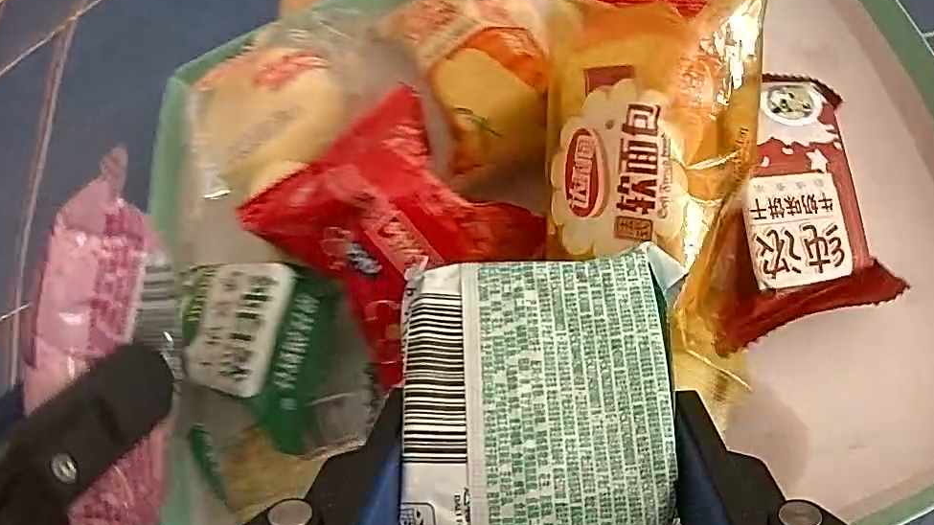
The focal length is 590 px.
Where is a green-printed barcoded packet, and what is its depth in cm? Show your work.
Pixel: (539, 425)
Edges: (405, 402), (673, 407)
Span in the image = √((673 − 405)² + (407 − 402)²) = 268 px
Physical span ≈ 4.9 cm
Depth = focal length × physical span ÷ span in the image = 590 × 4.9 ÷ 268 = 10.8 cm
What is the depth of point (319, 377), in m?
0.164
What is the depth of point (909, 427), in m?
0.154
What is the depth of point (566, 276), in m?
0.116
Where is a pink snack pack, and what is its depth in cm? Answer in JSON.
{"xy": [103, 265], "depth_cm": 9.9}
